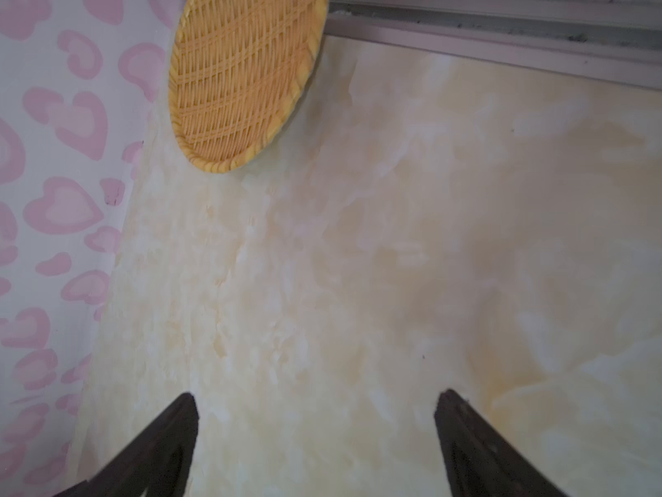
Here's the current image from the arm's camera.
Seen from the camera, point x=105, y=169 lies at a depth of 13.6 inches.
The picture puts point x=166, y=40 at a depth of 13.1 inches.
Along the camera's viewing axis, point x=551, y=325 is 4.9 inches out.
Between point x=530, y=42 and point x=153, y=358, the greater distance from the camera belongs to point x=153, y=358.
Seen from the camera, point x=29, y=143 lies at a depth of 11.2 inches.
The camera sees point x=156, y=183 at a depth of 12.3 inches.
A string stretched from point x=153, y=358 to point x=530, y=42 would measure 15.5 inches.
